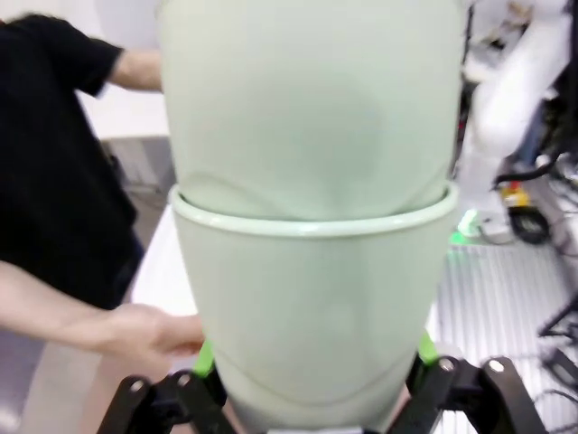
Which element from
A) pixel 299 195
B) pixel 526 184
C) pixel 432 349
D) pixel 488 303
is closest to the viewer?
pixel 299 195

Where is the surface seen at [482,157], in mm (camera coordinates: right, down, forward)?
(455, -157, 678)

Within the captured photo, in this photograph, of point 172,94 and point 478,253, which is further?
point 478,253

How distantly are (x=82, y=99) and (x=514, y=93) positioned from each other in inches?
57.74

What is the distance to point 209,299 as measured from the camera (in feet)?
0.25

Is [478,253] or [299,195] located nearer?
[299,195]

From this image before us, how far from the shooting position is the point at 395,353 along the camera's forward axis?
0.08 metres

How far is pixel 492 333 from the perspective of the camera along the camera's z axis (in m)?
0.64

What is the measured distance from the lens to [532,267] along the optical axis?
742 millimetres

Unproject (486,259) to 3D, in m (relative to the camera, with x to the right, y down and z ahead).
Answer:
(0.528, 0.095, 0.777)

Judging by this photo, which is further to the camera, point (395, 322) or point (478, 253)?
point (478, 253)

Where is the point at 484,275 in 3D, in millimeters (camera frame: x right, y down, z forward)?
(502, 133, 744)

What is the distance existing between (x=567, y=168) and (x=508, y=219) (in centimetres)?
34.1

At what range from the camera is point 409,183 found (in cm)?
6.2

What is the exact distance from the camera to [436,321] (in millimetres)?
681

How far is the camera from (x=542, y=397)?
0.50 m

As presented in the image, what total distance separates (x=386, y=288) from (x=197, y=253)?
4.2cm

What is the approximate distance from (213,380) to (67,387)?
6.163ft

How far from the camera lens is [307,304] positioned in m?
0.07

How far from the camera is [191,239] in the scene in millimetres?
71

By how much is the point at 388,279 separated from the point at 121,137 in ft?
4.18

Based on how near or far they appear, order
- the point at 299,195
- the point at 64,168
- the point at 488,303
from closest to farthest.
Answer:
1. the point at 299,195
2. the point at 64,168
3. the point at 488,303

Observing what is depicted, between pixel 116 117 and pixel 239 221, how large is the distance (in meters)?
1.44
